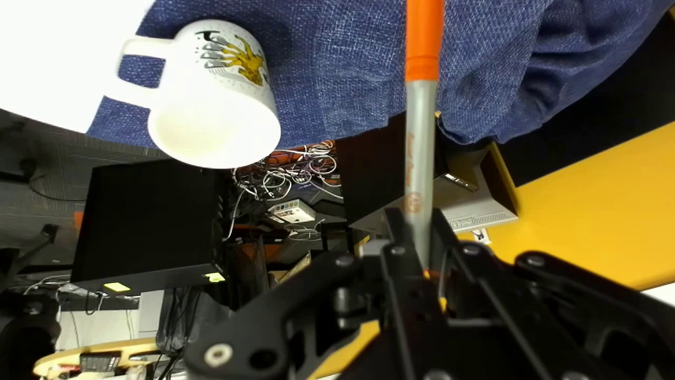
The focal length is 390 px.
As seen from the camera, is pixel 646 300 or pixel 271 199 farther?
pixel 271 199

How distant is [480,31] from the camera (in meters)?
0.35

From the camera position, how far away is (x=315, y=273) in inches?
4.45

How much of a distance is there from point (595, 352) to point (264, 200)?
2030mm

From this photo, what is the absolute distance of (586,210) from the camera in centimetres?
137.4

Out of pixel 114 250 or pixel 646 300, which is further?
pixel 114 250

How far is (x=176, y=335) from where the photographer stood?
5.138 feet

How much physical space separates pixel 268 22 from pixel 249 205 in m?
1.85

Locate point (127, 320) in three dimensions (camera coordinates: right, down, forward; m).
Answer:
(-1.760, 1.072, 3.210)

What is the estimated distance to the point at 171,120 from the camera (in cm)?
27.7

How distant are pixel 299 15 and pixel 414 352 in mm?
283

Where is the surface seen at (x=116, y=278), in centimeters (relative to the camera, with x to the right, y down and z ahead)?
(-85.1, 33.5, 147.2)

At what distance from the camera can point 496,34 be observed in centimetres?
35.9

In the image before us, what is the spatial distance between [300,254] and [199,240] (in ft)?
4.95

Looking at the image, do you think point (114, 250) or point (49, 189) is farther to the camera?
point (49, 189)

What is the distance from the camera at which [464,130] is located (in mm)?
617

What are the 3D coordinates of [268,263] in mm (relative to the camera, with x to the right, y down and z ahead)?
(-565, 570, 3046)

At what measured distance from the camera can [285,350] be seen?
0.09 m

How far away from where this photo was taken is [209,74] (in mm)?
257

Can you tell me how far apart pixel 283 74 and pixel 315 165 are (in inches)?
60.80

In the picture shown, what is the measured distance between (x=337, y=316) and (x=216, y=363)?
1.94 inches

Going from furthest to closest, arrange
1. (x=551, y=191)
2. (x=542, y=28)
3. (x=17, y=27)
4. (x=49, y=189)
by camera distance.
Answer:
(x=49, y=189) → (x=551, y=191) → (x=542, y=28) → (x=17, y=27)

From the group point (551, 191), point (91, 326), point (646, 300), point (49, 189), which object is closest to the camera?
point (646, 300)
